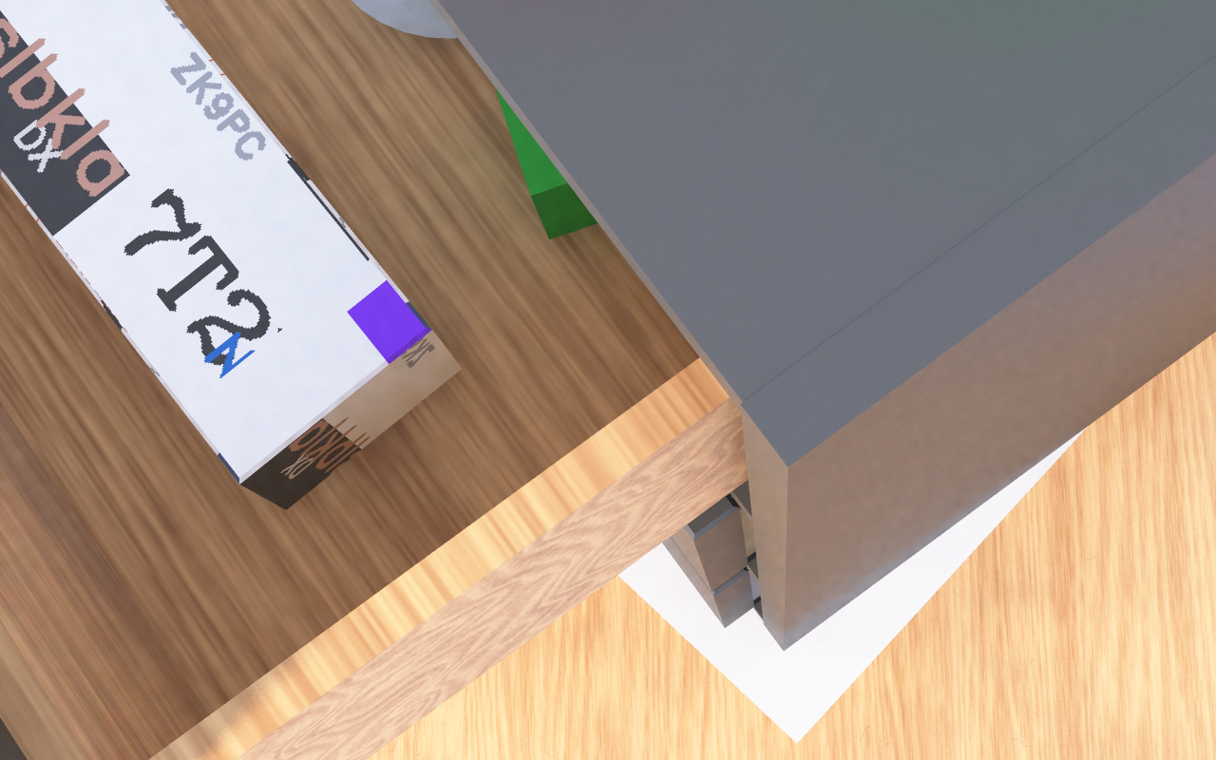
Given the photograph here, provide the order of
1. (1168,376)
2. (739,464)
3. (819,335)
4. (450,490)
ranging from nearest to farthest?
(819,335)
(739,464)
(450,490)
(1168,376)

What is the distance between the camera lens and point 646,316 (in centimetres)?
42.6

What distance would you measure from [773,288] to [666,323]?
0.439 feet

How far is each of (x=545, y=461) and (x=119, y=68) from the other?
0.115 m

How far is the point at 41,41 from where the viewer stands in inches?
16.00

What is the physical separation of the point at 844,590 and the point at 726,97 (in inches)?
13.14

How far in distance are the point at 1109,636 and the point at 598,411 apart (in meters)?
0.317

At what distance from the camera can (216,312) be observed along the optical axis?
0.393m

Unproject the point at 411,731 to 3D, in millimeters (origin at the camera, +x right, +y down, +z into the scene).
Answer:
(-66, 118, 693)

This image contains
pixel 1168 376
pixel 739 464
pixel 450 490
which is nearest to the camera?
pixel 739 464

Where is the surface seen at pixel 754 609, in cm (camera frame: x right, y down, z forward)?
(4.9, 7.7, 68.7)

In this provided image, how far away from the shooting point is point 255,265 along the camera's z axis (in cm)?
39.4

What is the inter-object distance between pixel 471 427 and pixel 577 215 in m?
0.049

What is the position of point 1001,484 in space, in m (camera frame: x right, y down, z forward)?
(0.126, 0.033, 0.660)

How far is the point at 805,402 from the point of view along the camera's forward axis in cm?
28.8

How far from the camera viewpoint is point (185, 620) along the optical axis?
42.1 cm

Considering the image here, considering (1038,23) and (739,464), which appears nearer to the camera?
(1038,23)

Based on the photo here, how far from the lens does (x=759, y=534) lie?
424mm

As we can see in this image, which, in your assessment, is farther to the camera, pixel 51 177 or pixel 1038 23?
pixel 51 177

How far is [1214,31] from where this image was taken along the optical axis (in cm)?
29.4

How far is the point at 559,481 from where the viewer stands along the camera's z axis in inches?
12.79

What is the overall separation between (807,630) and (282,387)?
1.049 ft
